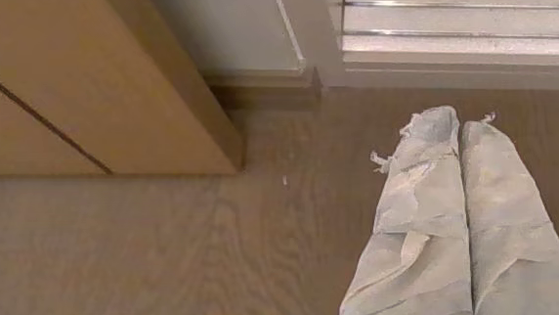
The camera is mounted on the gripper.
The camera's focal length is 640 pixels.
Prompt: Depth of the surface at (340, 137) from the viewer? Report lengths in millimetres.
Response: around 803 millimetres

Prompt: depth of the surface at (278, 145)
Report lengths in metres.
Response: around 0.816 metres

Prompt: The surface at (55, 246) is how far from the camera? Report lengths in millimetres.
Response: around 827 millimetres

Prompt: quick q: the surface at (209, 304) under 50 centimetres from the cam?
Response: no

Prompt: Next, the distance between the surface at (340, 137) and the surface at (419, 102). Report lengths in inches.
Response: around 4.3 inches

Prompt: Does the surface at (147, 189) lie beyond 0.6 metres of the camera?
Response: yes

